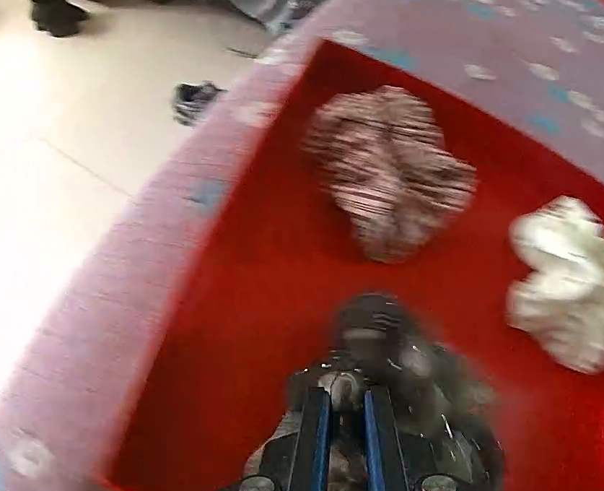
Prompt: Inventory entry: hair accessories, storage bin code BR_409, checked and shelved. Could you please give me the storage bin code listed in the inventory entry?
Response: BR_409

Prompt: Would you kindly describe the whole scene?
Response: A red tray sits on a pinkish-purple patterned cloth, holding a striped pink scrunchie, a white scrunchie and something dark and shiny. The gripper's fingers reach in from the bottom edge near the dark item. A pale floor can be seen beyond the cloth.

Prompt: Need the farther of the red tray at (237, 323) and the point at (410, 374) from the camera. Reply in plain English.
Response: Depth comparison of the red tray at (237, 323) and the point at (410, 374): the farther is the red tray.

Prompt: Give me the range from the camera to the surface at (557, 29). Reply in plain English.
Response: Measured from the camera, the surface at (557, 29) is 0.39 meters away.

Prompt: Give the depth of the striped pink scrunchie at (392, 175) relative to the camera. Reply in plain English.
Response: From where the picture was taken, the striped pink scrunchie at (392, 175) is about 0.20 meters away.

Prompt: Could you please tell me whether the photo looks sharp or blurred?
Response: Blurred, as if by motion

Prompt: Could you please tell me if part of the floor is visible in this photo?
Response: Yes, a pale floor is visible at the upper left.

